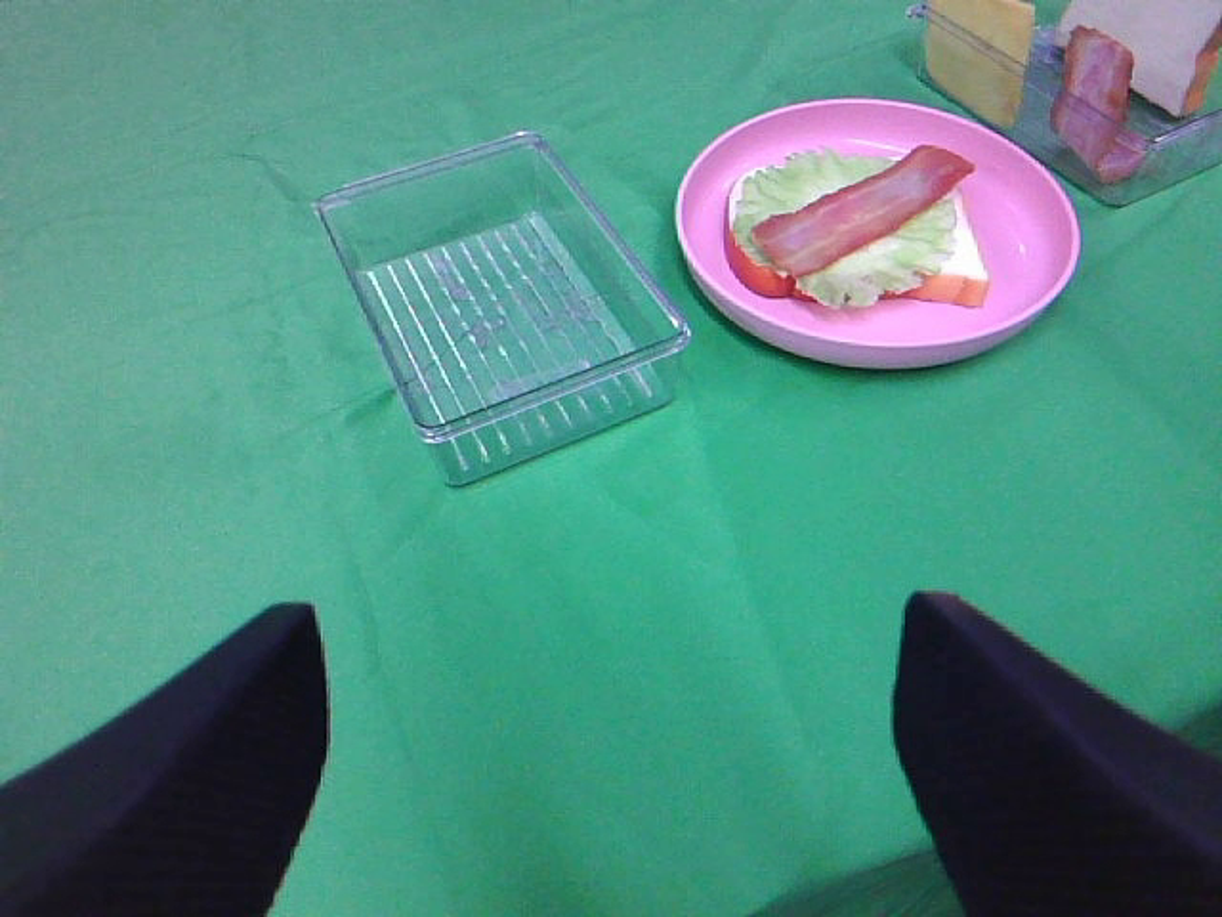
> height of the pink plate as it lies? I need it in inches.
1.2
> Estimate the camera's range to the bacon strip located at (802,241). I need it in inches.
19.6
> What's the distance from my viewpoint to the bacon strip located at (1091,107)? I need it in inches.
20.9
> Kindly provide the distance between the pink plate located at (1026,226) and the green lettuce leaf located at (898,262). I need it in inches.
3.5
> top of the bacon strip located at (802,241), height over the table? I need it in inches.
1.6
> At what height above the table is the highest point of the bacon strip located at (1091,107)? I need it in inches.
3.5
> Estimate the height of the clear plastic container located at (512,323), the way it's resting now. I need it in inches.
2.0
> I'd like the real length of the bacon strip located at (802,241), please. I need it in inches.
4.9
